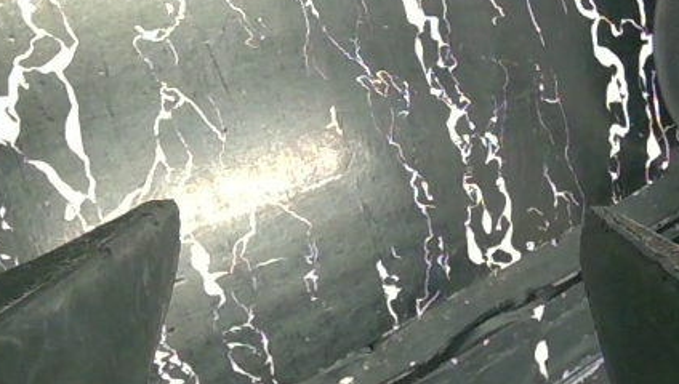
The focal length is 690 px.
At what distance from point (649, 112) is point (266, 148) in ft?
0.990

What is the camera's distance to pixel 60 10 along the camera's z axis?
312 millimetres

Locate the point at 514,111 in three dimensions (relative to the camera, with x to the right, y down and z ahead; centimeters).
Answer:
(11.4, -5.2, 43.8)

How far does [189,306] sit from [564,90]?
27.7 cm

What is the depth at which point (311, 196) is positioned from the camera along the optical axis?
381mm

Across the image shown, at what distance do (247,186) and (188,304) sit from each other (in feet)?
0.216

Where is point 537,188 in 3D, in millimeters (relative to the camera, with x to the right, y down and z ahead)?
(133, -3, 456)

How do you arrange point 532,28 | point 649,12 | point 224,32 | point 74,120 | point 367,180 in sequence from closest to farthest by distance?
1. point 74,120
2. point 224,32
3. point 367,180
4. point 532,28
5. point 649,12

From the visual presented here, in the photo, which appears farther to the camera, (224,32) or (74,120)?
(224,32)

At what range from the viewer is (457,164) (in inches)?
16.66

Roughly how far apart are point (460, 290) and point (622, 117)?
0.585ft

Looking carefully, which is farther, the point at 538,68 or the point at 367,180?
the point at 538,68

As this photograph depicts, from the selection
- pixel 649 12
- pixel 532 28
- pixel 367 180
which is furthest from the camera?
pixel 649 12

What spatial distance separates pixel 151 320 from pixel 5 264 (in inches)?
8.30

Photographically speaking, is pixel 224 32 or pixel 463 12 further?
pixel 463 12

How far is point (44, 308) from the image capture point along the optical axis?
0.096 meters

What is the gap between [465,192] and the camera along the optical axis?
429 mm

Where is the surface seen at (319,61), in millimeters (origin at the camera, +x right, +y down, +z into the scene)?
(-10, -71, 372)

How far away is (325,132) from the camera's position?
38.0 centimetres

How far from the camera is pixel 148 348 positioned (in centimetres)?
13.7

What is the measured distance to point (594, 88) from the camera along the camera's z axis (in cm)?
46.8

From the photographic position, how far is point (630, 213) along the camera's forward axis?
0.504m

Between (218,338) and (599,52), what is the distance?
1.030ft
